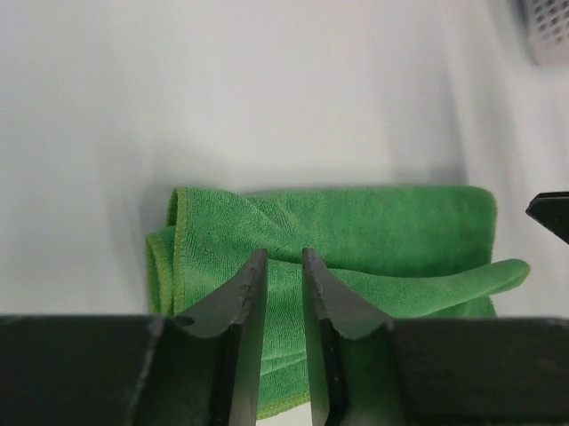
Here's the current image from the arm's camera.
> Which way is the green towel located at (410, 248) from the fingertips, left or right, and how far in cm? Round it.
10 cm to the right
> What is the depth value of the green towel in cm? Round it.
roughly 28 cm
